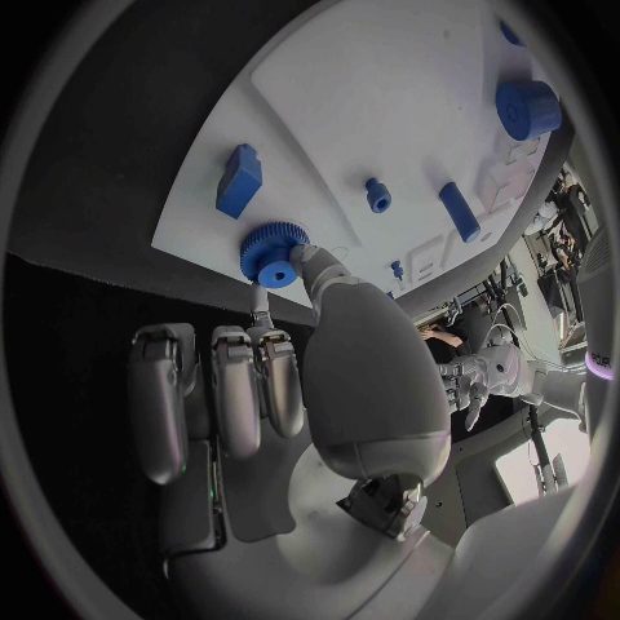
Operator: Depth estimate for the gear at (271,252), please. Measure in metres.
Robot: Maybe 0.122 m.
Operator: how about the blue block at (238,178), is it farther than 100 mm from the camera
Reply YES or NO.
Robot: NO
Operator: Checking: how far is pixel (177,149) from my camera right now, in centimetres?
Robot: Estimated at 6.0 cm.
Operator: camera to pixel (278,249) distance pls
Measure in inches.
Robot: Pixel (278,249) sits about 4.8 in away.
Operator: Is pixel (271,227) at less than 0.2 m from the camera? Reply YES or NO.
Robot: YES
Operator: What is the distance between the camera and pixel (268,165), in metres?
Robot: It's 0.081 m away.
